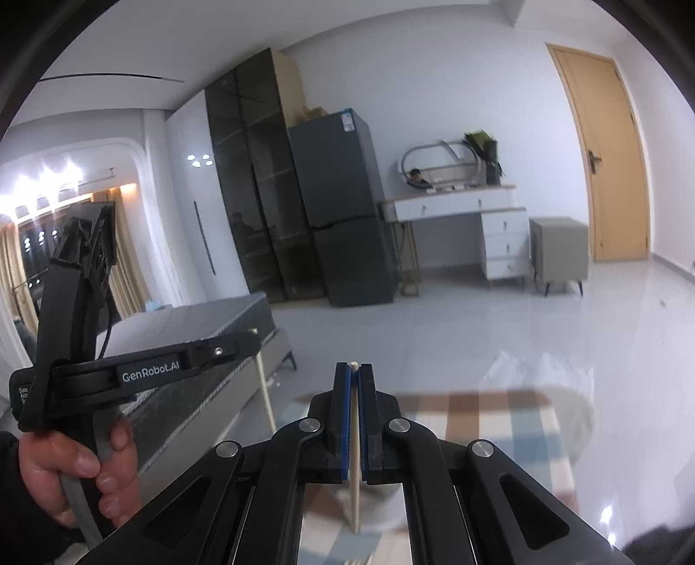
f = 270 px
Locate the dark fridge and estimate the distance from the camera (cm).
<343, 213>, 171.2 cm
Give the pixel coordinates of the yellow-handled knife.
I can't tell, because I don't see any yellow-handled knife.
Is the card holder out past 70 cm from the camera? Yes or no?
I'd need a view that shows the card holder, and this one doesn't.
